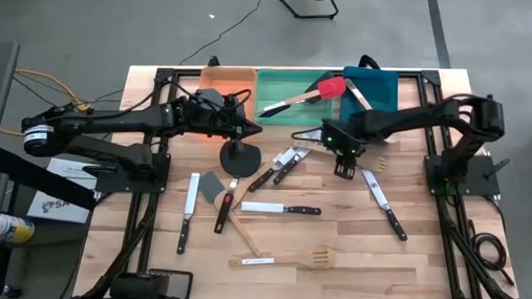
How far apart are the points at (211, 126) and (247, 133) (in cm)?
11.1
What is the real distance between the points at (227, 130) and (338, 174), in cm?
33.0
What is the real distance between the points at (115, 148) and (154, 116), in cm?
19.2
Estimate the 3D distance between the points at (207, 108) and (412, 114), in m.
0.455
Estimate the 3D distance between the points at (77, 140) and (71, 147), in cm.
2.7
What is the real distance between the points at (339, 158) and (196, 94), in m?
0.452
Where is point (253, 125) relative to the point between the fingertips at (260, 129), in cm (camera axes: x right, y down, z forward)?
-1.8, -1.1, -2.0
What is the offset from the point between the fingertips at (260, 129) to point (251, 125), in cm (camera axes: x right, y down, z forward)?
-2.3, -1.1, -2.1
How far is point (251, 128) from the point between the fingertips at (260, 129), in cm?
3.8
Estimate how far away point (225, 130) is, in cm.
83.9
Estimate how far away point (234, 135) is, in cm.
85.5
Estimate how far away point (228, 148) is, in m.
0.838
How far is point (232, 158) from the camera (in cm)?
83.0
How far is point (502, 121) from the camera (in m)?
0.676
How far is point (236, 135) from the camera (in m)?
0.852
